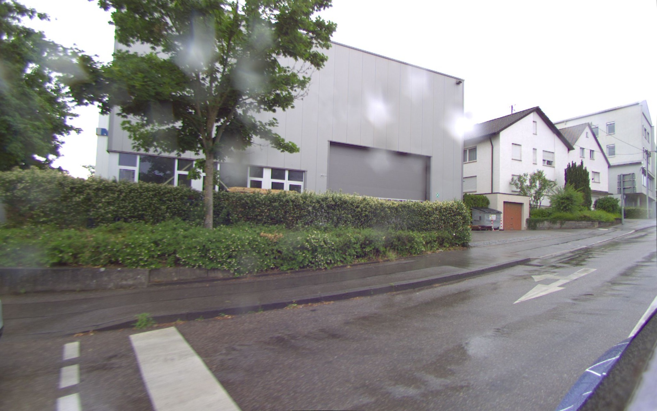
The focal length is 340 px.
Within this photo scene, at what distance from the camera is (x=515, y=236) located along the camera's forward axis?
1610 cm

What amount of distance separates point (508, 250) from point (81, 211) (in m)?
12.2

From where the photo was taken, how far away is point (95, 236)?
6371mm

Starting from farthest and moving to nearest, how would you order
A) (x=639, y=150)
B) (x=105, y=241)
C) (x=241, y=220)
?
1. (x=639, y=150)
2. (x=241, y=220)
3. (x=105, y=241)

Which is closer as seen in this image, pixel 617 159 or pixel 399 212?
pixel 399 212

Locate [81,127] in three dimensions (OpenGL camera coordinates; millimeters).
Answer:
(-13799, 4035, -19364)

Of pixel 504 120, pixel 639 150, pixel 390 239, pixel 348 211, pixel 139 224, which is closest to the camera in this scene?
pixel 139 224

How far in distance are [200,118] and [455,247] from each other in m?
8.68

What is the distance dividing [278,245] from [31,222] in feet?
18.3

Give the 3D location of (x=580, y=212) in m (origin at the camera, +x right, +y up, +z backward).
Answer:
(18.56, -0.79, -24.61)

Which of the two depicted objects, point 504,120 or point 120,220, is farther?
point 504,120

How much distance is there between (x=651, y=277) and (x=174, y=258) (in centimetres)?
989

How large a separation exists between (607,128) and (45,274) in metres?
67.7

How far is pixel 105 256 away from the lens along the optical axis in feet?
20.8

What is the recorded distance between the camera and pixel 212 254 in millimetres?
6937

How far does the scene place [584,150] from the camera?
43.0m

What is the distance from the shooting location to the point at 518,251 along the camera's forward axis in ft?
36.2

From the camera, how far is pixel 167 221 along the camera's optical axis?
27.0ft

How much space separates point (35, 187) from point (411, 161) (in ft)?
67.4

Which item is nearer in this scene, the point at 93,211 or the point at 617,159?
the point at 93,211

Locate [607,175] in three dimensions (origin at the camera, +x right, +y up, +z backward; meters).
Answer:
(37.28, 3.29, -44.66)

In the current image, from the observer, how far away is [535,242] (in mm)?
13797

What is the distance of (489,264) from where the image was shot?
8.44 metres
